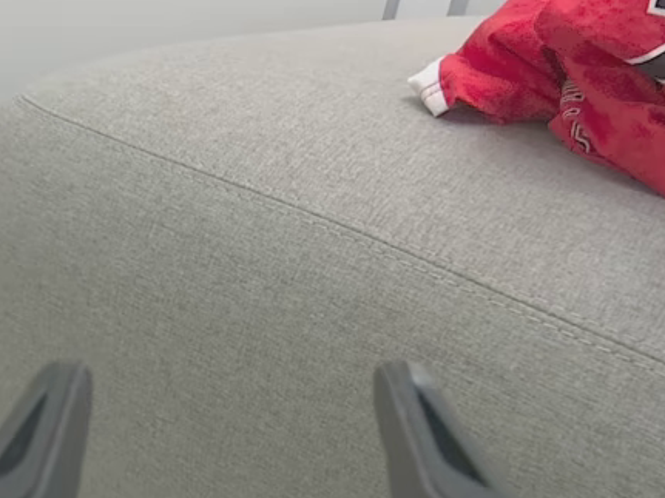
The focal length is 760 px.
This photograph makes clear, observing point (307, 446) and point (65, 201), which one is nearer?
point (307, 446)

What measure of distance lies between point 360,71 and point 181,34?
22.85 inches

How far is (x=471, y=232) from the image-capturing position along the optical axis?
0.319 meters

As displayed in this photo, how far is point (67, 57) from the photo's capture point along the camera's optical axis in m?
0.799

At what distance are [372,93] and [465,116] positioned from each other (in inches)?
2.08

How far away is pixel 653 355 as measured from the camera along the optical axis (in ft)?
0.919

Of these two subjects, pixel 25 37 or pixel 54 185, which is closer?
pixel 54 185

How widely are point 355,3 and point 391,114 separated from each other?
1.095 metres

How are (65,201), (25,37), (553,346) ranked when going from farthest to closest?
(25,37), (65,201), (553,346)

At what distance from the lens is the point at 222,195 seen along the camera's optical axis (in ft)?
1.134

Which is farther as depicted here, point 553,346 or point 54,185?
point 54,185

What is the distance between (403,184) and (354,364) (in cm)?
8.6

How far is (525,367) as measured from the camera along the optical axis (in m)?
0.286

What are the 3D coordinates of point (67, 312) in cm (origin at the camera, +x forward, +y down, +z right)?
(37.7, 3.2, -13.6)

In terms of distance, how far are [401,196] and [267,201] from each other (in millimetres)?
59

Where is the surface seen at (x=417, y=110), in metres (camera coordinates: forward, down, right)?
(0.410, -0.072, 0.044)

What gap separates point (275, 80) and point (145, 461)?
0.220 meters

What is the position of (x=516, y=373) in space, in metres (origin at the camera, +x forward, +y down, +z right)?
(0.287, 0.047, 0.069)

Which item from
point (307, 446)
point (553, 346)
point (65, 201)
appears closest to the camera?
point (553, 346)

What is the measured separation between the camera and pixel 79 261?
1.205 ft

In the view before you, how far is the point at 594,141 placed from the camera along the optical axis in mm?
368

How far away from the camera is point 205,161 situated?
1.173 ft

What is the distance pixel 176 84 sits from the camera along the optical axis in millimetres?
414
